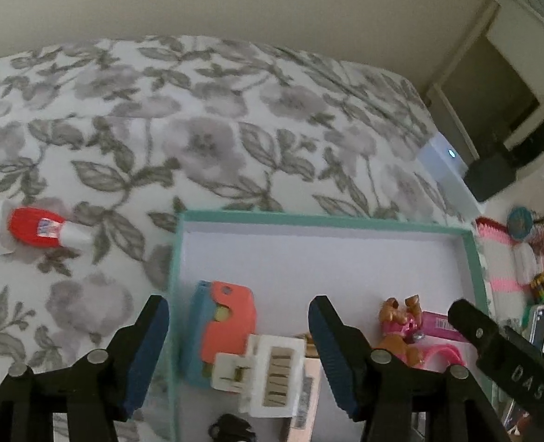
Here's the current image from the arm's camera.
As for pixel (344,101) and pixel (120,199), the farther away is pixel (344,101).
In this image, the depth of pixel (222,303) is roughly 17 centimeters.
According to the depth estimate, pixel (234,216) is 19 centimeters from the camera.
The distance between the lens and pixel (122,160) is 22 centimeters.
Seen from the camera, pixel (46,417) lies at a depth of 5 centimeters.
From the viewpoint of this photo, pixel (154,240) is 20 centimeters away.
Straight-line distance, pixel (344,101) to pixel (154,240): 28 centimeters.
